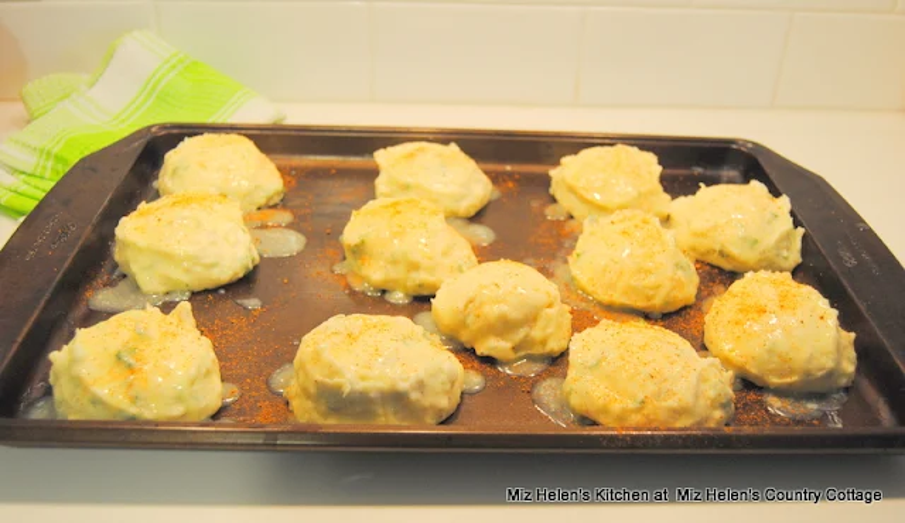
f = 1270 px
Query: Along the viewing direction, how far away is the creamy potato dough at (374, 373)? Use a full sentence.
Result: From where the picture was taken, the creamy potato dough at (374, 373) is about 22.3 in away.
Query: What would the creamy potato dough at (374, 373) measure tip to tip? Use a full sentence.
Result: Measured along its longest side, the creamy potato dough at (374, 373) is about 3.0 in.
